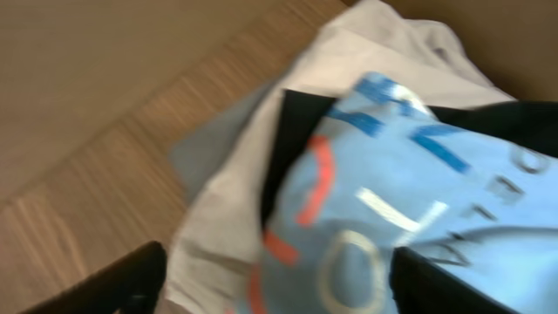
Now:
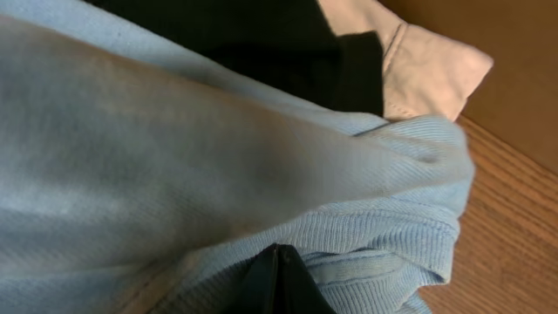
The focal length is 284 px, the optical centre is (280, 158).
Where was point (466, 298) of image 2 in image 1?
out of view
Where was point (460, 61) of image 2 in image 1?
out of view
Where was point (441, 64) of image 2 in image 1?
out of view
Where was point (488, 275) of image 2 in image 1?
out of view
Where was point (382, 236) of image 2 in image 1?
out of view
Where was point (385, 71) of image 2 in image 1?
out of view
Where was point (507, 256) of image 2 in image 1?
out of view
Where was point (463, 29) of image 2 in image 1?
out of view
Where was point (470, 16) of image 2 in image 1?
out of view
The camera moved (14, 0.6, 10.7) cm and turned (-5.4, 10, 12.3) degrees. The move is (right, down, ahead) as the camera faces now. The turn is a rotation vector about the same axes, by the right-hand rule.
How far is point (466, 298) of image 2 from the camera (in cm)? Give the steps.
In image 1: out of view, so can't triangulate
Depth ~ 17.2 cm
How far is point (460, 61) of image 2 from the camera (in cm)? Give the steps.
In image 1: out of view, so can't triangulate
Depth ~ 14.3 cm
